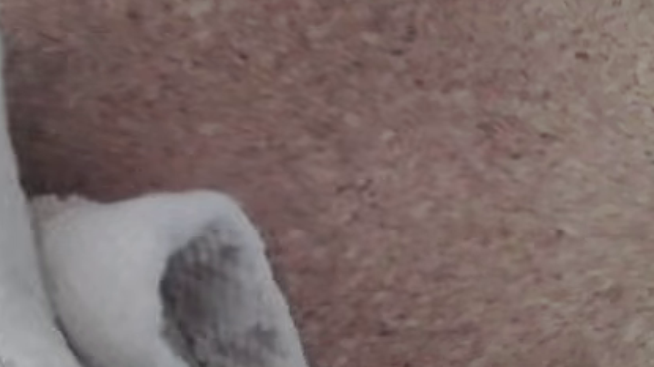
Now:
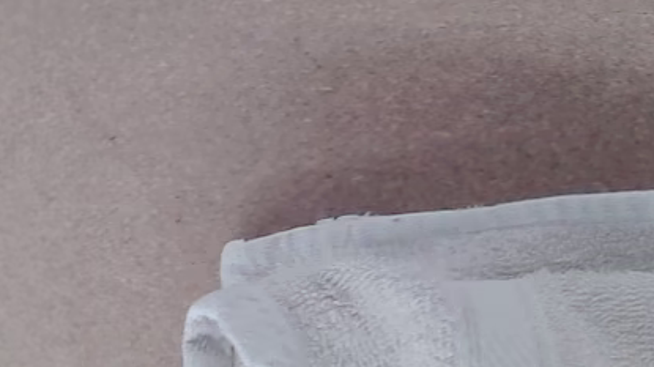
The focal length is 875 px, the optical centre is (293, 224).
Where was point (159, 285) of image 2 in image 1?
out of view
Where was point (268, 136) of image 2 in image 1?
out of view
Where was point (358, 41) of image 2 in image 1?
out of view
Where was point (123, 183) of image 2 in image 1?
out of view
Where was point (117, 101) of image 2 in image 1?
out of view
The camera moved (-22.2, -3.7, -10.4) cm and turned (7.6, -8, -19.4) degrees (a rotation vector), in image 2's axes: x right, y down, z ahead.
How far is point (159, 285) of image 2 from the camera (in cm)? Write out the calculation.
Match in image 1: out of view, so can't triangulate
Depth by eye ≈ 29.5 cm
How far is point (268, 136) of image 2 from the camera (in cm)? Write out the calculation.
Match in image 1: out of view, so can't triangulate
Depth by eye ≈ 28.0 cm
